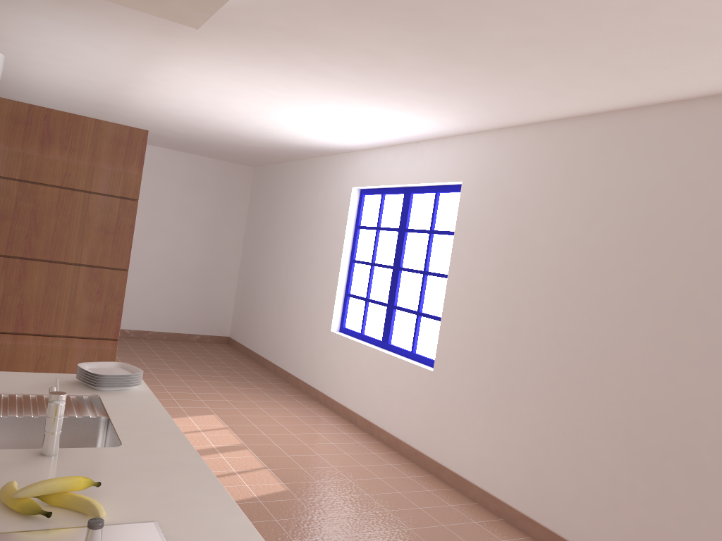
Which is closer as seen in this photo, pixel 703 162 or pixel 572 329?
pixel 703 162

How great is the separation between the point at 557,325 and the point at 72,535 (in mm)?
2978

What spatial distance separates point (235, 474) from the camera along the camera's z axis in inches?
155

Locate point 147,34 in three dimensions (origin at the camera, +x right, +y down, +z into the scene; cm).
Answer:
(-116, -129, 340)

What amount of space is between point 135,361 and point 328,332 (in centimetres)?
220

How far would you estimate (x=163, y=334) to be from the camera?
832 cm

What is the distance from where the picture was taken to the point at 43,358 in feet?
11.1

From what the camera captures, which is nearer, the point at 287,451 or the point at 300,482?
the point at 300,482

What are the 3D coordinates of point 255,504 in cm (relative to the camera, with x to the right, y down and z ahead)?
(-60, 132, 354)

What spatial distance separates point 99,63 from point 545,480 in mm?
3898

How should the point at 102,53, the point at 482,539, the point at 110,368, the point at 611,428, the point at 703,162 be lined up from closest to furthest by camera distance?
1. the point at 110,368
2. the point at 703,162
3. the point at 611,428
4. the point at 482,539
5. the point at 102,53

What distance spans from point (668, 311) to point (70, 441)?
2715 mm

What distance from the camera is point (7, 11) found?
3374 mm

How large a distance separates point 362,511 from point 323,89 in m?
2.60

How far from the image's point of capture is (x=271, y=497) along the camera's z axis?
3661 mm

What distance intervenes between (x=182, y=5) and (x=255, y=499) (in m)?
2.62

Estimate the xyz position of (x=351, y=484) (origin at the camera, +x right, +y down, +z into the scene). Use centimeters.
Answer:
(-6, 139, 407)

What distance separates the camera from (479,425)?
4.17 metres

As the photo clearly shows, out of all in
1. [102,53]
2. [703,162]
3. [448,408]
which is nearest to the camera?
[703,162]

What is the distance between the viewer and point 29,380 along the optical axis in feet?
8.02

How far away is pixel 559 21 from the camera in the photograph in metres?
2.44

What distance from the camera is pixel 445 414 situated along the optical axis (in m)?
4.49

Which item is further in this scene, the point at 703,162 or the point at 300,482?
the point at 300,482
